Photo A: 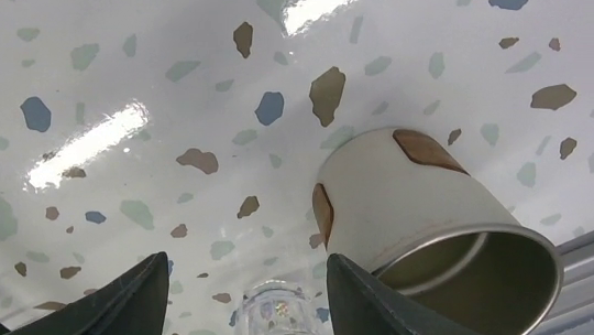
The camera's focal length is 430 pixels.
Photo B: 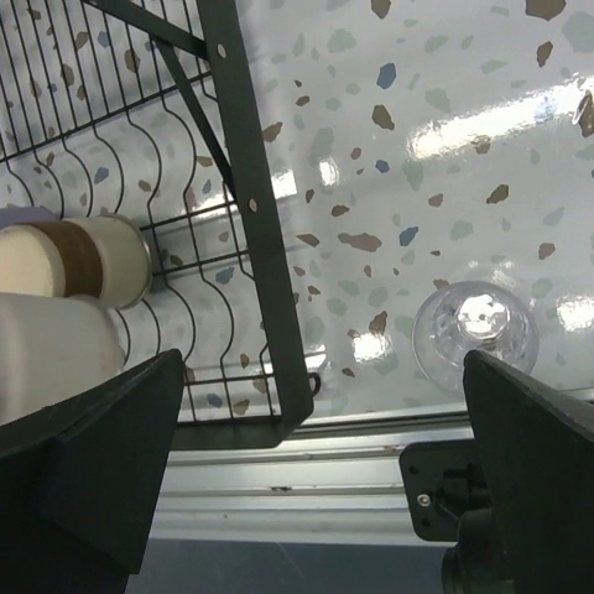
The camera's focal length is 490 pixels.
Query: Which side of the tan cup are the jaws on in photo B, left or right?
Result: Right.
